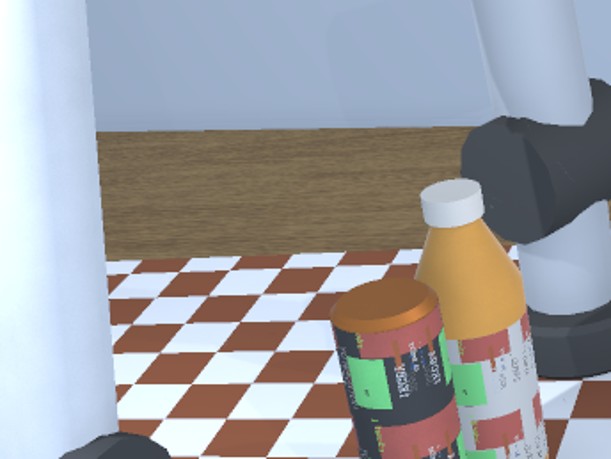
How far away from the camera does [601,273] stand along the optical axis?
2.854ft

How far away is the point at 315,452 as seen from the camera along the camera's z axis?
85.5 centimetres

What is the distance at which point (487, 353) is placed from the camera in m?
0.732

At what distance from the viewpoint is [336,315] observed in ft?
2.321

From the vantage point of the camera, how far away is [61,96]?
0.603 metres

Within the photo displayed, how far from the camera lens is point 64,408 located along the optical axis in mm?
620
